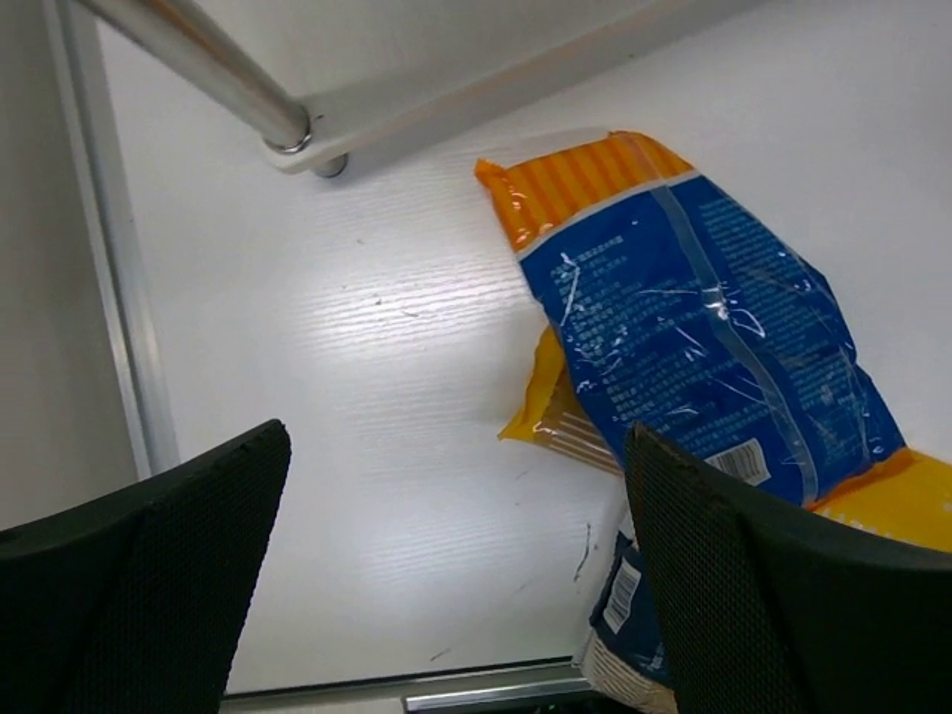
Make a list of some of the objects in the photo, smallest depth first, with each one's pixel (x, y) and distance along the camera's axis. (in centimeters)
1. metal pole: [177, 33], 19.7 cm
2. blue and orange bag: [668, 305], 32.1 cm

